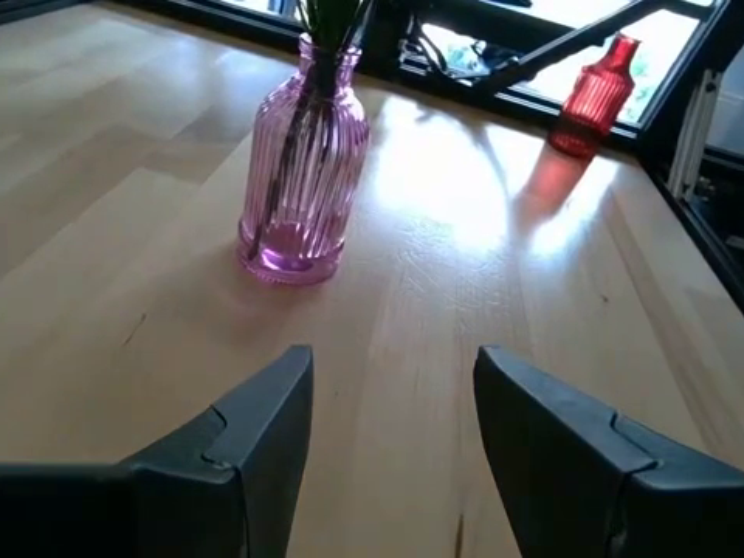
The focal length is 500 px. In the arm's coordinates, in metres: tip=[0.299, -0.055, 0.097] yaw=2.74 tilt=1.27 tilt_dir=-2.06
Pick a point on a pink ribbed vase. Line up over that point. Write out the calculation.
Pink ribbed vase: pixel (301, 179)
Going straight down, the gripper lands: below the image
Gap right in the image ≈ -0.018 m
Gap up in the image ≈ 0.170 m
Image right, in the arm's axes = (cos(yaw), sin(yaw)) = (cos(2.74), sin(2.74)) = (-0.920, 0.391)
Image up, in the arm's axes = (-sin(yaw), cos(yaw)) = (-0.391, -0.920)
Move = gap right * image right + gap up * image up = -0.018 * (-0.920, 0.391) + 0.170 * (-0.391, -0.920) = (-0.050, -0.163) m
Target = tip + move = (0.299, -0.055) + (-0.050, -0.163) = (0.249, -0.218) m
Distance to move = sqrt((-0.050)^2 + (-0.163)^2) = 0.170 m
Lined up already (within 0.02 m)? 0.170 >= 0.02, so no
